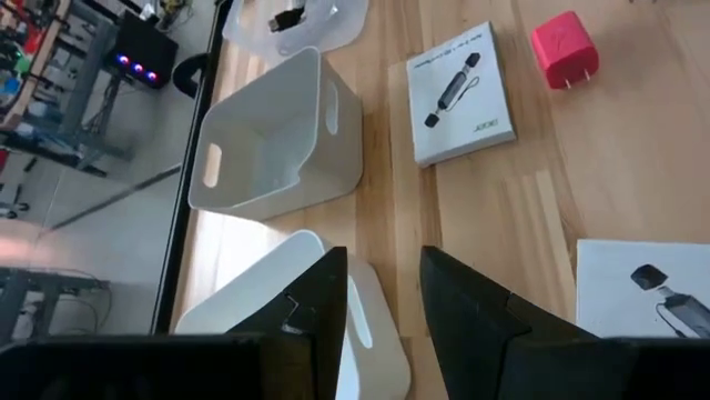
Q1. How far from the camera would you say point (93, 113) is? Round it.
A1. ~327cm

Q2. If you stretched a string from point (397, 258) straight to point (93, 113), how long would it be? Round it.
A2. ~395cm

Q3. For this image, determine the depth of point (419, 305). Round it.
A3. ~29cm

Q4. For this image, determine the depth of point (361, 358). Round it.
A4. ~22cm

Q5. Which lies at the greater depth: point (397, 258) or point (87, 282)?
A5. point (87, 282)

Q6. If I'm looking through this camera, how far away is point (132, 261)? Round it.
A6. ~243cm

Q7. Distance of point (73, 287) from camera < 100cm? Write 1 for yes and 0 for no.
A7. 0

